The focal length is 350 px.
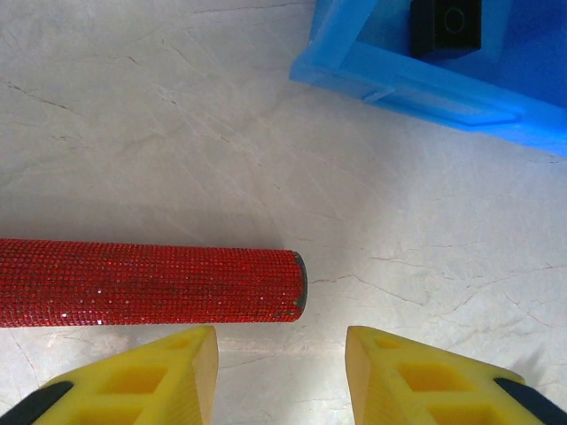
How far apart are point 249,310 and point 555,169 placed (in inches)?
9.63

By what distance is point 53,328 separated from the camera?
7.14 inches

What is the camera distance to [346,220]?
8.47 inches

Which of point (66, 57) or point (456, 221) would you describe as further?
point (456, 221)

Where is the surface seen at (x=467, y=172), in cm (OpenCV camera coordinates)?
(12.7, -2.8, 23.3)

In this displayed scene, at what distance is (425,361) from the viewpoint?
0.229 ft

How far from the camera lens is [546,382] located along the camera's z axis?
0.280 m

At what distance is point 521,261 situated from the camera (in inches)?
10.05

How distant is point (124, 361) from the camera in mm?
70

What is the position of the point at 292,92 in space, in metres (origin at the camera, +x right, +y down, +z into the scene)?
(0.008, -0.068, 0.196)

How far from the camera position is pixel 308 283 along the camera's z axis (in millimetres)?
215

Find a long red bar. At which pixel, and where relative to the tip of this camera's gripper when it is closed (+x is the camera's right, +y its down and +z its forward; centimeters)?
[151,281], offset (-5.8, -0.5, 6.3)

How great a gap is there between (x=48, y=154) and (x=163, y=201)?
0.059 metres

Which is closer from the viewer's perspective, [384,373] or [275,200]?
[384,373]

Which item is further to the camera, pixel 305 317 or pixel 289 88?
pixel 305 317

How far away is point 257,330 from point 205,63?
0.155 meters

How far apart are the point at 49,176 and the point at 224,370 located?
0.473 ft

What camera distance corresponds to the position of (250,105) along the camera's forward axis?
19.1 cm
